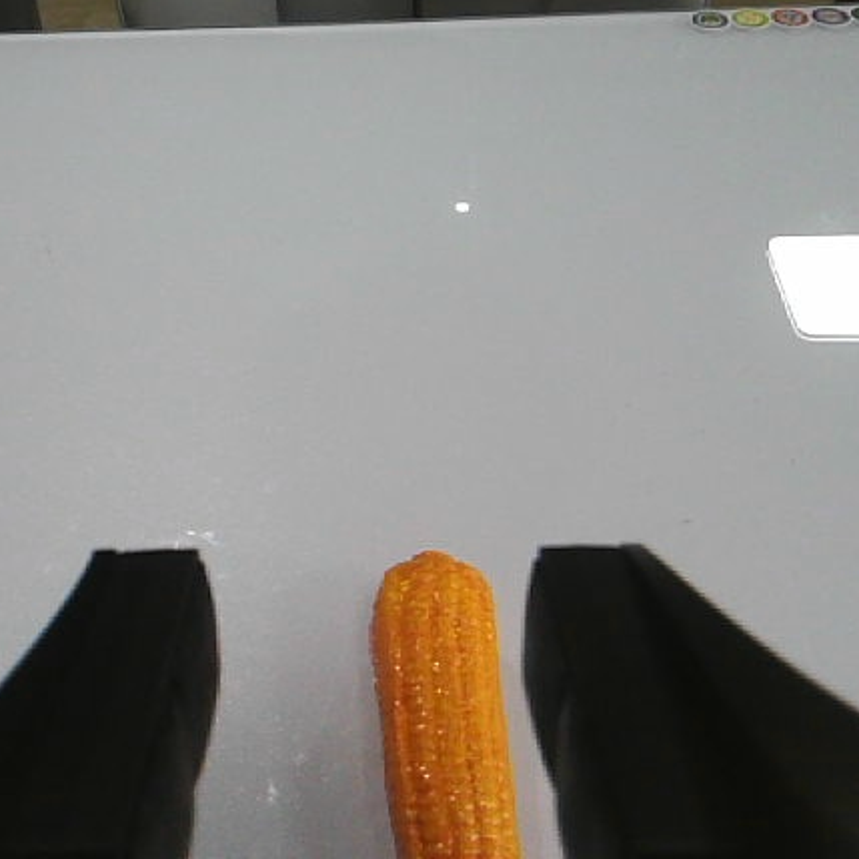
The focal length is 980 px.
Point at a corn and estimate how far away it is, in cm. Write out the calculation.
Position in the image: (435, 639)
Endpoints: (381, 714), (501, 701)
Size in the image = sqrt((501 - 381)^2 + (714 - 701)^2) = 121 px
Actual size ≈ 4.0 cm
Distance from the camera = focal length * actual size / size in the image = 980 * 4.0 / 121 = 32.4 cm
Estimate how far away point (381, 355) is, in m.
0.503
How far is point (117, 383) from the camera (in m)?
0.499
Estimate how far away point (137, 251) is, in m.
0.574
